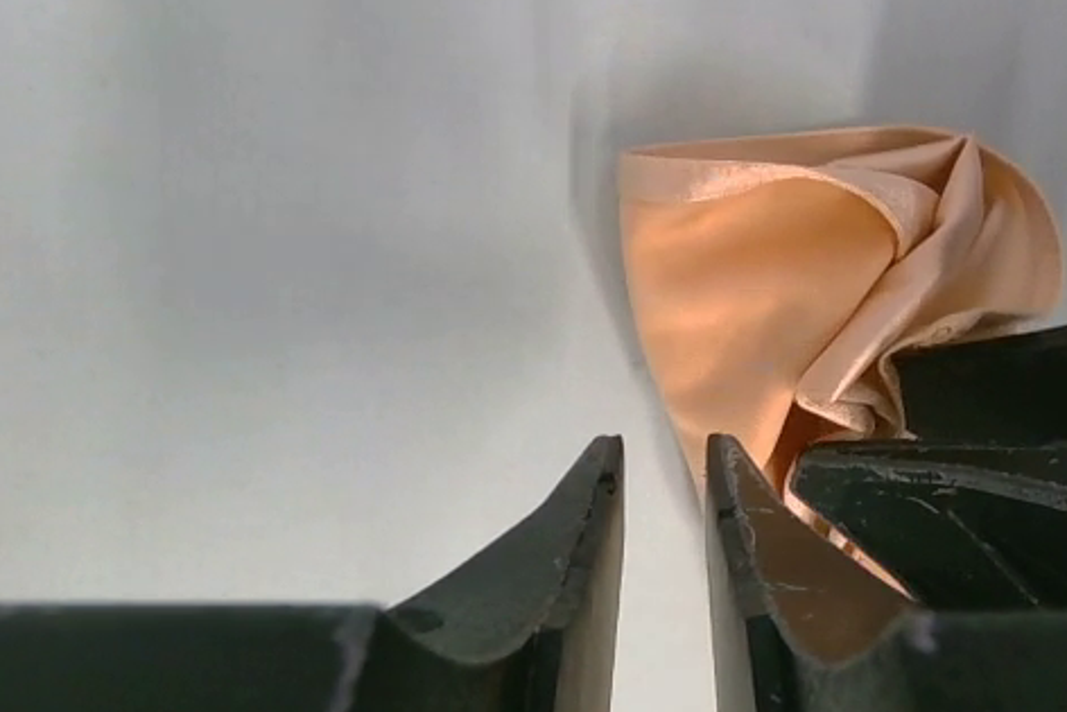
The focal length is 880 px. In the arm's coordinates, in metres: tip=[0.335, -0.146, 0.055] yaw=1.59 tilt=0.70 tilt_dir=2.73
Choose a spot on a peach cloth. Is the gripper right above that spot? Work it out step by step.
Peach cloth: pixel (796, 258)
Spot straight below the gripper: (588, 384)
Offset right in the picture ≈ 0.037 m
Offset up in the picture ≈ 0.028 m
Picture right, in the arm's axes = (cos(yaw), sin(yaw)) = (cos(1.59), sin(1.59)) = (-0.019, 1.000)
Picture up, in the arm's axes = (-sin(yaw), cos(yaw)) = (-1.000, -0.019)
Move = offset right × picture right + offset up × picture up = 0.037 × (-0.019, 1.000) + 0.028 × (-1.000, -0.019) = (-0.029, 0.036) m
Target = tip + move = (0.335, -0.146) + (-0.029, 0.036) = (0.306, -0.110) m
Distance to move = √((-0.029)² + 0.036²) = 0.046 m
Lined up (within 0.02 m)? 0.046 ≥ 0.02, so no
